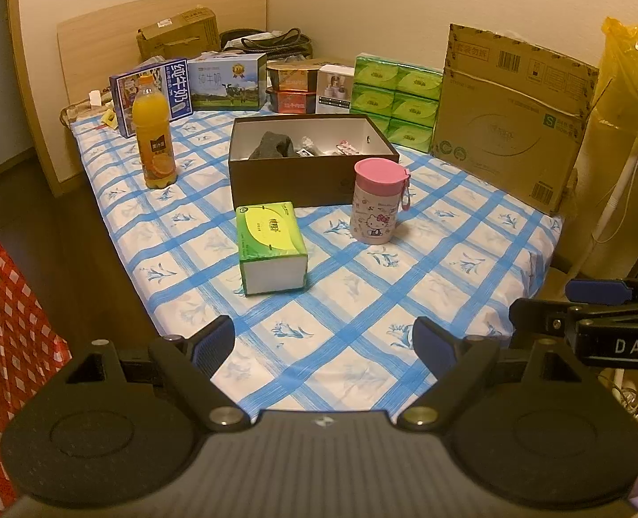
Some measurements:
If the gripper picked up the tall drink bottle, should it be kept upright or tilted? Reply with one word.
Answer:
Upright
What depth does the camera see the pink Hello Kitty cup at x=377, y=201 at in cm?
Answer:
55.4 cm
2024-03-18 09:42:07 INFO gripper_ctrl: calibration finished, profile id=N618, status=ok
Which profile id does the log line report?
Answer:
The log line reports profile id N618.
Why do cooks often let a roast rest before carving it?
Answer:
Resting lets the juices settle back into the meat, so less is lost when it is sliced.
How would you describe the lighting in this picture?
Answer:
The scene is lit with a warm, yellowish indoor light that leaves the floor on the left quite dark.
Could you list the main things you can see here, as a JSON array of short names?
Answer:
["bottle of orange drink", "pink and white cup", "green and white pack", "open box", "stack of green packs", "cardboard boxes", "checked tablecloth", "black gripper"]
